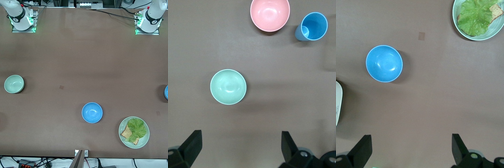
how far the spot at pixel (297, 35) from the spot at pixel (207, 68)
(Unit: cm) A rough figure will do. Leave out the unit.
37

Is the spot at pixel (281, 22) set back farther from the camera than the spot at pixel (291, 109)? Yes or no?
No.

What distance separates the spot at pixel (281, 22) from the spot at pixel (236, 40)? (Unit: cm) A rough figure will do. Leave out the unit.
18

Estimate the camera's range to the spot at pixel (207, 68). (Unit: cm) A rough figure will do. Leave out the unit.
54

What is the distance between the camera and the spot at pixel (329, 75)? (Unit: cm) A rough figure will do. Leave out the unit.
55

